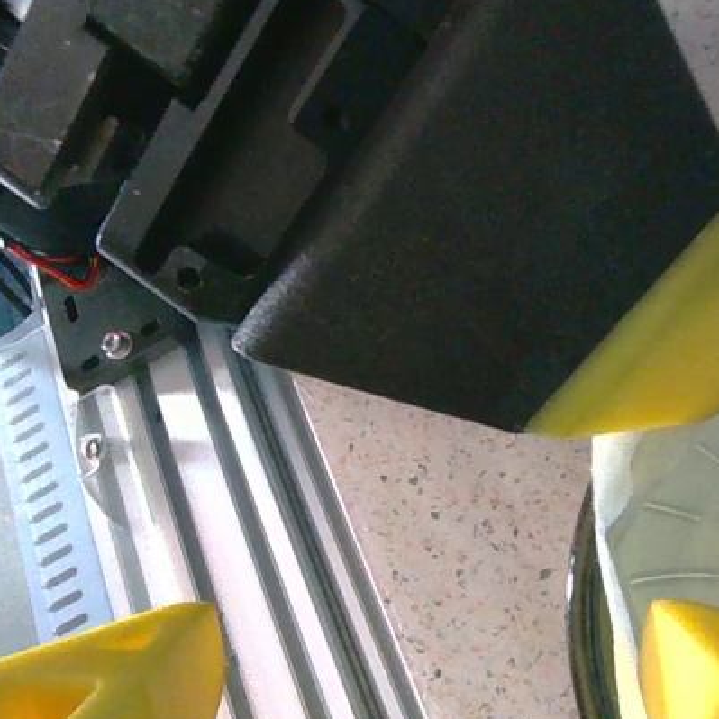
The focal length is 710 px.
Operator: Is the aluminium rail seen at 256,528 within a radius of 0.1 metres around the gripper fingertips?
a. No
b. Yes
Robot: a. No
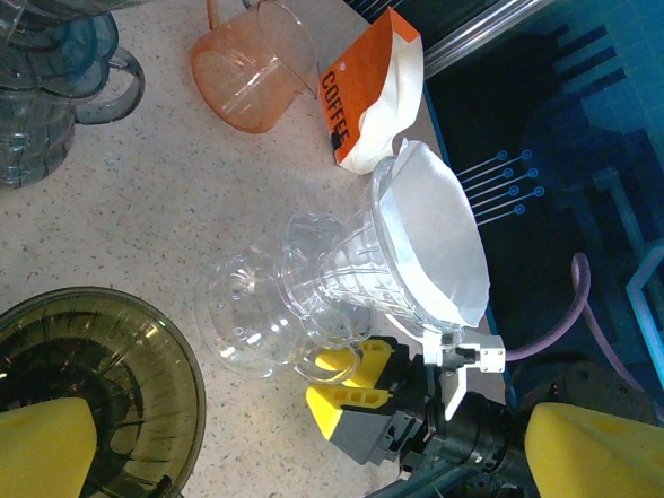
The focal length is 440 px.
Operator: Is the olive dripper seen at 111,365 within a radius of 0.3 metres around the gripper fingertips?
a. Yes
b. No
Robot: a. Yes
